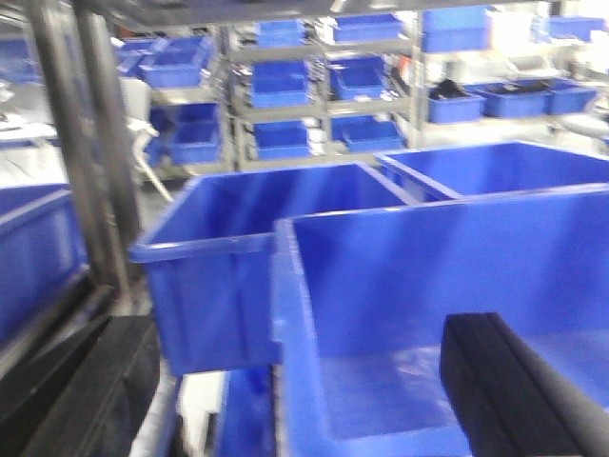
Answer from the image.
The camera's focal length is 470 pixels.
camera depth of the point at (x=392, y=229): 50.3 centimetres.
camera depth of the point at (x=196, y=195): 85.9 centimetres.
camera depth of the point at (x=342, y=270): 51.2 centimetres.
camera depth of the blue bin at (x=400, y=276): 51.8 centimetres.
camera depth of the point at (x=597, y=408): 8.4 centimetres.
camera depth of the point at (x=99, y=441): 8.2 centimetres.
